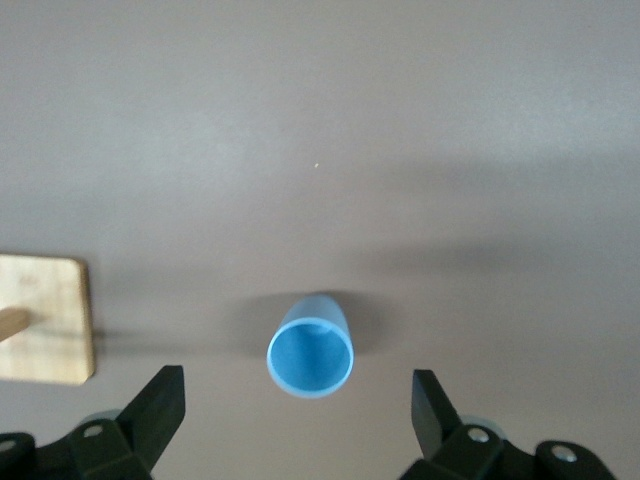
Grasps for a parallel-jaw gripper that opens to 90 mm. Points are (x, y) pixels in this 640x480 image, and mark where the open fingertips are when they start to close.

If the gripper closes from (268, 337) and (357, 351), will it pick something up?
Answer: Yes

